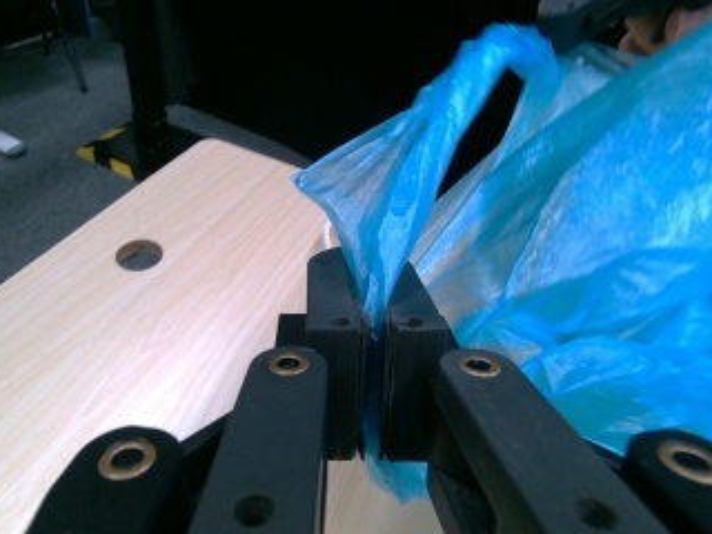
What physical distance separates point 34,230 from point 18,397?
1.20 metres

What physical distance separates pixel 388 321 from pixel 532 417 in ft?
0.10

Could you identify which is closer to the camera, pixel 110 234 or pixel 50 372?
pixel 50 372

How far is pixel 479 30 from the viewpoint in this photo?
43.94 inches

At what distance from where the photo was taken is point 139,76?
1.51 m

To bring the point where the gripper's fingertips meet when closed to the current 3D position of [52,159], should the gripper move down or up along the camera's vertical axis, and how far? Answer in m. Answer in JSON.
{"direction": "up", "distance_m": 0.384}

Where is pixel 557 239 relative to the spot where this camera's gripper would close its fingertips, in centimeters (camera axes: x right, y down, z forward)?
(6.5, -1.7, 4.9)

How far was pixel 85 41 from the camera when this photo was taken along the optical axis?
2.30m

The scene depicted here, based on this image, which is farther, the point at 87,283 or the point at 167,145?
the point at 167,145

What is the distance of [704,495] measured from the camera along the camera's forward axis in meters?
0.06

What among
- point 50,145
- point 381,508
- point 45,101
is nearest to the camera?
point 381,508

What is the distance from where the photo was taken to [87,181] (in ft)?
5.03

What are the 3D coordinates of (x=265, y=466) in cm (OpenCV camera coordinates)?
(-1.0, 2.2, 5.3)

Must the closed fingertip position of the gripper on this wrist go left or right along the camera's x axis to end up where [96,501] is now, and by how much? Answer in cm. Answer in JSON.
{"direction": "left", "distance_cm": 2.7}

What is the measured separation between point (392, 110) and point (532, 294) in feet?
4.14

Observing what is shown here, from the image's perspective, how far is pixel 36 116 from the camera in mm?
1760

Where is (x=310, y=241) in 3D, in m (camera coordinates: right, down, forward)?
(-0.054, -0.030, 0.567)

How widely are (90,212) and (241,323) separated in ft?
4.02

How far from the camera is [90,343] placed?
41.9 cm

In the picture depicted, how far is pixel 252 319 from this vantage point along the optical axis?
1.545ft

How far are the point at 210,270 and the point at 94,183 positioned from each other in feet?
4.19

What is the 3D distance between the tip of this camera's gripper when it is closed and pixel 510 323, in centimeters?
6.4

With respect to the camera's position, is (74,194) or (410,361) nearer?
(410,361)

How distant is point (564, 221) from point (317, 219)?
0.45 metres

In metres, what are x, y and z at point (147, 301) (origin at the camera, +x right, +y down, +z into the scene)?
(-0.207, 0.034, 0.464)

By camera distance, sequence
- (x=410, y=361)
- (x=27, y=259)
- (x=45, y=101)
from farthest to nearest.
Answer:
(x=45, y=101) → (x=27, y=259) → (x=410, y=361)

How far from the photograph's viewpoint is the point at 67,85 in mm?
1957
